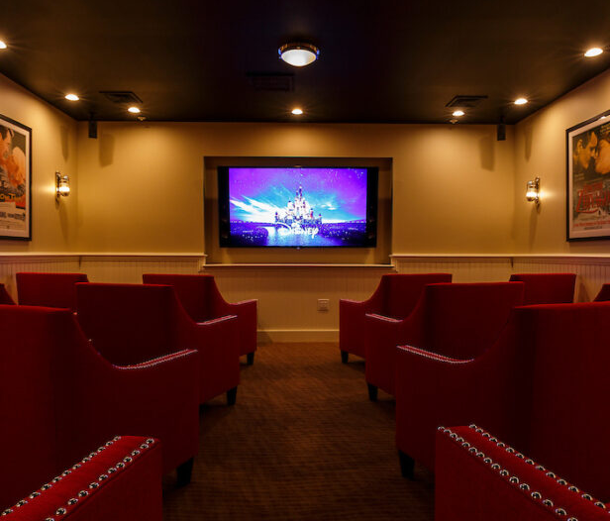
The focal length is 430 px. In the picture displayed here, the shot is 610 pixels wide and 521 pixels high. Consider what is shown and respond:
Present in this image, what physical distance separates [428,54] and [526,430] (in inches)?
135

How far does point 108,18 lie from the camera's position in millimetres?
3220

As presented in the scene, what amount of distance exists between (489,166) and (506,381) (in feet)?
16.6

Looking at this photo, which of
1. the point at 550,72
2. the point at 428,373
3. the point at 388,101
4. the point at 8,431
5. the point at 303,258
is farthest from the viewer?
the point at 303,258

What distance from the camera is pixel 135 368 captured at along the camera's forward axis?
1.70 metres

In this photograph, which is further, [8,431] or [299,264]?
[299,264]

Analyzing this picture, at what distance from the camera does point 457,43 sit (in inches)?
144

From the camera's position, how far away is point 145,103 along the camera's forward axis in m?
5.05

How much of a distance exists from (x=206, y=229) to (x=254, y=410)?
3405 mm

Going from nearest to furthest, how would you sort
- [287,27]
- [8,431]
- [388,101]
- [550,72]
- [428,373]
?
1. [8,431]
2. [428,373]
3. [287,27]
4. [550,72]
5. [388,101]

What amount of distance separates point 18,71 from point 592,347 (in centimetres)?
502

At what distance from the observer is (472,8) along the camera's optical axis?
316 centimetres

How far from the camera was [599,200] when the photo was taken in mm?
4274

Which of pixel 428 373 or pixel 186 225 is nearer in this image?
pixel 428 373

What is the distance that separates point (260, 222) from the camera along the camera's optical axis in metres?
5.84

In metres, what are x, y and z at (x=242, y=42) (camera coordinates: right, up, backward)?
(-0.53, 1.83, -3.63)

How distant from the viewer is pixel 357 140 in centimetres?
589

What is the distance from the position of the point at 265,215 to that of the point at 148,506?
5.13 metres

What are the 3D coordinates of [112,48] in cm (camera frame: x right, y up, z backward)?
(-165, 181, -367)

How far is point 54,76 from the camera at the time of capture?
423 cm

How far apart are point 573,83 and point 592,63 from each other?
1.61ft

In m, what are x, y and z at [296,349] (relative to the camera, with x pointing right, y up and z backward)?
(-0.10, -1.04, -5.09)

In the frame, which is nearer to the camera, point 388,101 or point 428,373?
point 428,373
